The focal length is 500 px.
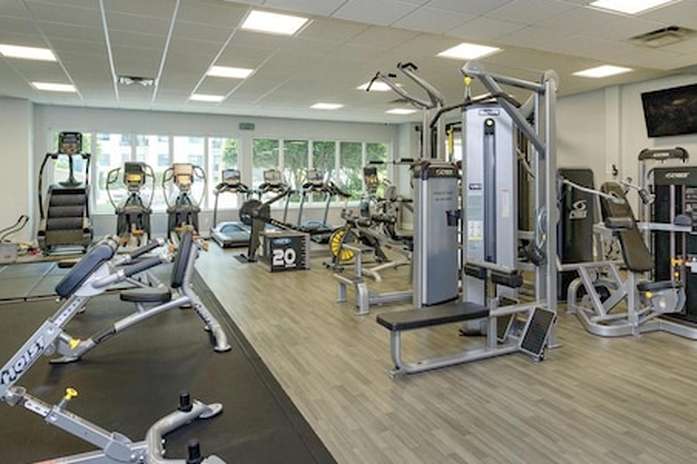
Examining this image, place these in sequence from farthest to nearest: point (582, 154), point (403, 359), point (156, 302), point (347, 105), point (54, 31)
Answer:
point (347, 105), point (582, 154), point (54, 31), point (156, 302), point (403, 359)

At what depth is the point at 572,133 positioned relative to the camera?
8488mm

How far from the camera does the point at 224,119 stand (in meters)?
11.6

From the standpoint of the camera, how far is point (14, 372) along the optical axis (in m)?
2.11

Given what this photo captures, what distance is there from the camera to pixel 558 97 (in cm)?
884

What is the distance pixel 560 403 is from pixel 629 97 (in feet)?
20.8

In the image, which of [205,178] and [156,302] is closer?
[156,302]

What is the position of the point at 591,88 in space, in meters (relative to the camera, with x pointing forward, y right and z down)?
(7.90, 3.98, -2.35)

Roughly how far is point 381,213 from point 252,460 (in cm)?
577

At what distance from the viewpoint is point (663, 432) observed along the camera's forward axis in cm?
252

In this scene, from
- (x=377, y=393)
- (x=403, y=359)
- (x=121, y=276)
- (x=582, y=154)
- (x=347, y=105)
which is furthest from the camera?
(x=347, y=105)

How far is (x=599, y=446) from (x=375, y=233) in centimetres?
457

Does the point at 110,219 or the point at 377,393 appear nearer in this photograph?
the point at 377,393

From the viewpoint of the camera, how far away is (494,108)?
4.03 m

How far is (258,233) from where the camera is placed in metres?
8.11

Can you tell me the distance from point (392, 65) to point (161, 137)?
686 centimetres

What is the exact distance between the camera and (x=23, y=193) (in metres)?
9.81

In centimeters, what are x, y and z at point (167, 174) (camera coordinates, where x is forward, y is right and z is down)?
(1125, -400, -128)

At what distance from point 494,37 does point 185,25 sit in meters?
3.08

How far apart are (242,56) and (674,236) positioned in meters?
5.08

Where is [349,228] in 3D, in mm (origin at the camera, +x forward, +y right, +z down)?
(7093, 22, -50)

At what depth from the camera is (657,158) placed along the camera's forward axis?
14.6 feet
